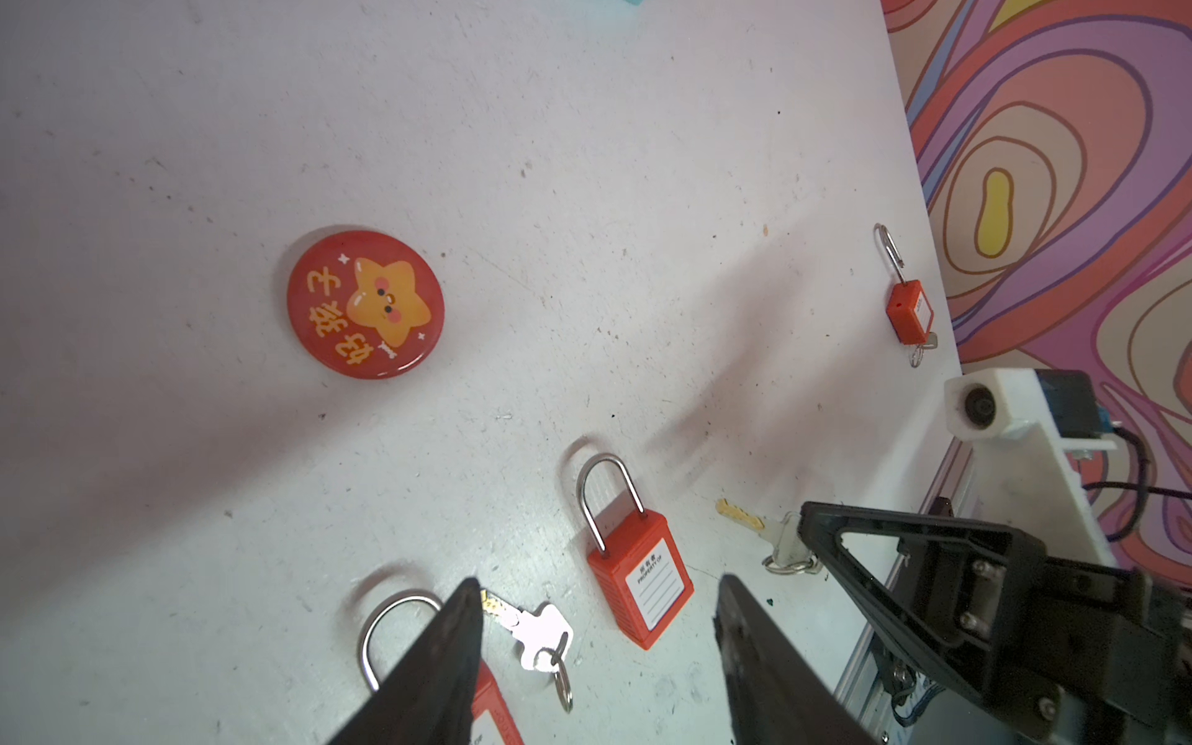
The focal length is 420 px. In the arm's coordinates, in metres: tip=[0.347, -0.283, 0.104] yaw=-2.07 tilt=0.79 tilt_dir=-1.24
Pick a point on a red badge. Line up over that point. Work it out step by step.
Red badge: pixel (362, 296)
Where the gripper would land: (467, 519)
Gap right in the picture ≈ -0.041 m
Gap up in the picture ≈ 0.079 m
Picture right, in the arm's axes = (cos(yaw), sin(yaw)) = (cos(-2.07), sin(-2.07)) = (-0.479, -0.878)
Picture up, in the arm's axes = (-sin(yaw), cos(yaw)) = (0.878, -0.479)
Move = gap right * picture right + gap up * picture up = -0.041 * (-0.479, -0.878) + 0.079 * (0.878, -0.479) = (0.089, -0.002) m
Goal = tip + move = (0.347, -0.283) + (0.089, -0.002) = (0.436, -0.285) m
Length of the move = sqrt(0.089^2 + (-0.002)^2) = 0.089 m
Lined up already (within 0.02 m)? 0.089 >= 0.02, so no
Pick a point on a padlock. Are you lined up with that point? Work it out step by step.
Padlock: pixel (639, 570)
Where the gripper would land: (467, 519)
Gap right in the picture ≈ 0.075 m
Gap up in the picture ≈ -0.029 m
Picture right, in the arm's axes = (cos(yaw), sin(yaw)) = (cos(-2.07), sin(-2.07)) = (-0.479, -0.878)
Picture up, in the arm's axes = (-sin(yaw), cos(yaw)) = (0.878, -0.479)
Move = gap right * picture right + gap up * picture up = 0.075 * (-0.479, -0.878) + (-0.029) * (0.878, -0.479) = (-0.061, -0.052) m
Goal = tip + move = (0.347, -0.283) + (-0.061, -0.052) = (0.286, -0.335) m
Length of the move = sqrt((-0.061)^2 + (-0.052)^2) = 0.080 m
Lined up (within 0.02 m)? 0.080 >= 0.02, so no
